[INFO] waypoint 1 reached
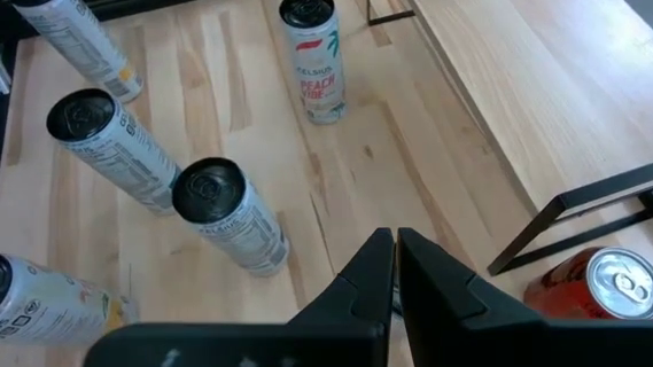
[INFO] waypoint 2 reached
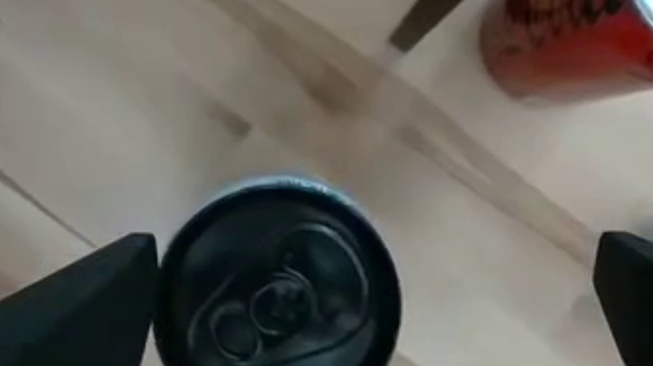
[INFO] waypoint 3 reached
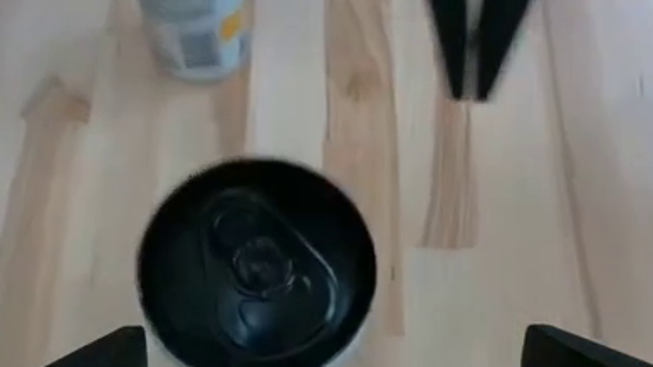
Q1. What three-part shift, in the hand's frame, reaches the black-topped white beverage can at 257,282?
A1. 1.9cm to the left, 0.7cm up and 1.9cm forward to reach the black-topped white beverage can at 257,282.

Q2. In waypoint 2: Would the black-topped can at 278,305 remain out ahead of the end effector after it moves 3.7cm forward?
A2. no

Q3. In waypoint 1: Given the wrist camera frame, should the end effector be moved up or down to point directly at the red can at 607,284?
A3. It has to go down to point at the red can at 607,284.

